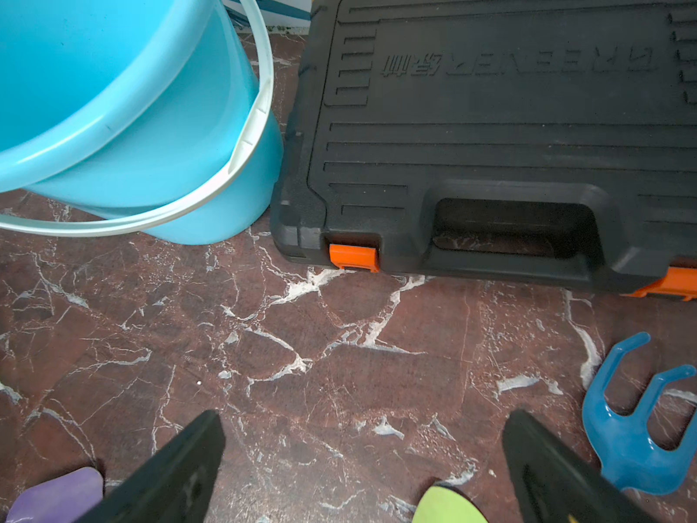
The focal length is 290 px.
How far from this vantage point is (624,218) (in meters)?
0.180

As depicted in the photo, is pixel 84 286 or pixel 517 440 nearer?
pixel 517 440

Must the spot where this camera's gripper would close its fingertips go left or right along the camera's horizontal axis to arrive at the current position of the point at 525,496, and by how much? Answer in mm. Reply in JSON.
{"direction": "right", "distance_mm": 46}

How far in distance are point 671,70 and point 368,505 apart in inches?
14.99

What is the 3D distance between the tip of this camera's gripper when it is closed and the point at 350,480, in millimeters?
188

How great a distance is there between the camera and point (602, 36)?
21.8cm

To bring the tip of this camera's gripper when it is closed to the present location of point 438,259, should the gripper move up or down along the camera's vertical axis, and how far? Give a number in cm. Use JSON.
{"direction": "up", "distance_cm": 5.1}

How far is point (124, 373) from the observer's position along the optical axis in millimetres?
306

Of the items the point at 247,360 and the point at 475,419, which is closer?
the point at 475,419

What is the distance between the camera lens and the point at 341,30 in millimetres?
268

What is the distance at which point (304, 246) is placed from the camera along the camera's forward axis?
0.228 meters

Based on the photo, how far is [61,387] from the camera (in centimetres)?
31.5

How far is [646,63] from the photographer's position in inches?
8.08

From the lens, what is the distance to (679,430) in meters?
0.210

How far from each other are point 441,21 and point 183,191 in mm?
252

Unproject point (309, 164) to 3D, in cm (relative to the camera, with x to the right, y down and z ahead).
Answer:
(-3.1, -7.2, 23.6)

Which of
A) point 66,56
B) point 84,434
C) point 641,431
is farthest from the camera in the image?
point 84,434

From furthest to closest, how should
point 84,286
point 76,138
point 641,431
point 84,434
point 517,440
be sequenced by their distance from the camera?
point 84,286
point 84,434
point 641,431
point 76,138
point 517,440

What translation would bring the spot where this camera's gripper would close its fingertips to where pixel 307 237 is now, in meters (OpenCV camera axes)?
(-0.036, -0.066, 0.129)

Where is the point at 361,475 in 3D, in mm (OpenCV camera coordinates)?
(11, 163, 242)

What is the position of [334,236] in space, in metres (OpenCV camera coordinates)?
(-0.010, -0.018, 0.221)

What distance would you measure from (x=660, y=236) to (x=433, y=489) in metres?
0.226

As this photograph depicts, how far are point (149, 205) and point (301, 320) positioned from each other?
0.149 metres

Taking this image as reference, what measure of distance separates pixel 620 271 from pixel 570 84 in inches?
5.31

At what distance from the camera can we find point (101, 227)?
18.5 centimetres

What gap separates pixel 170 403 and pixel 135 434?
40mm

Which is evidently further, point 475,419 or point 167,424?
point 167,424
